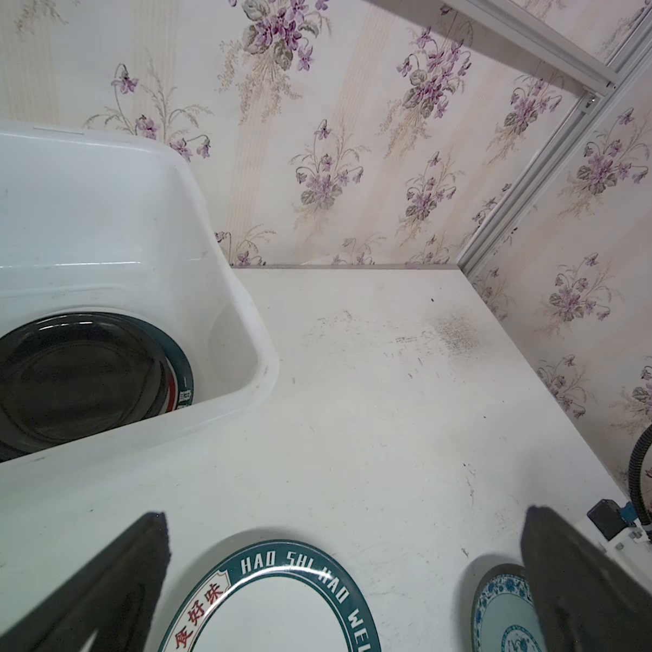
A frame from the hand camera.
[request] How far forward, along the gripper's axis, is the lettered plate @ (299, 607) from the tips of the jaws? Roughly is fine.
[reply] 11 cm
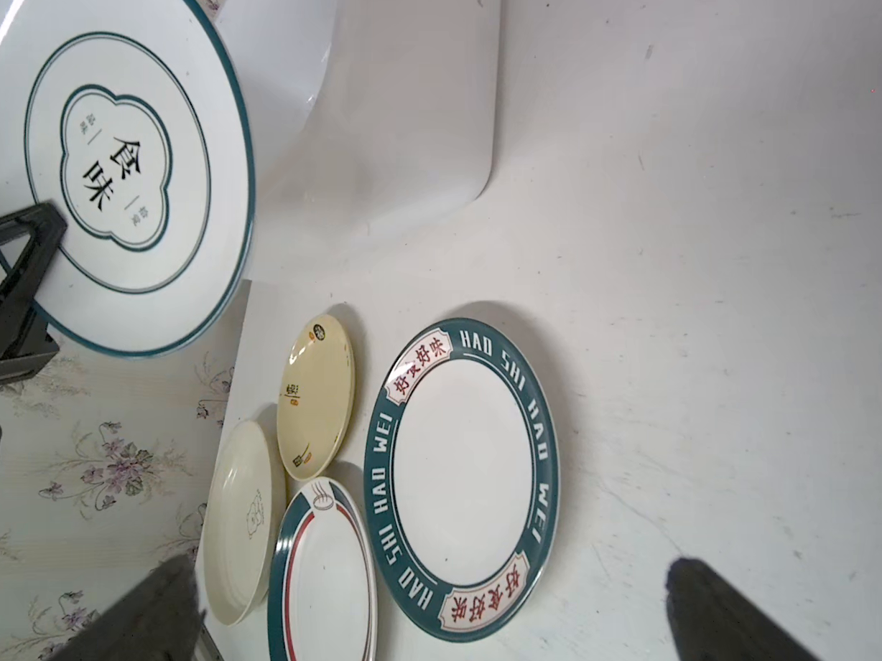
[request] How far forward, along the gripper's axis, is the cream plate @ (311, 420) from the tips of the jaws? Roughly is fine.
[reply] 34 cm
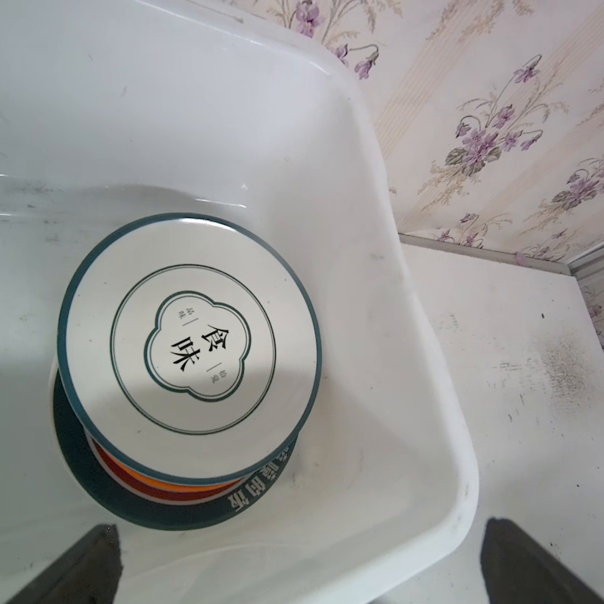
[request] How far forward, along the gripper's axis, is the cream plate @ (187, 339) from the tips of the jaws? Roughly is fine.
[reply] 17 cm
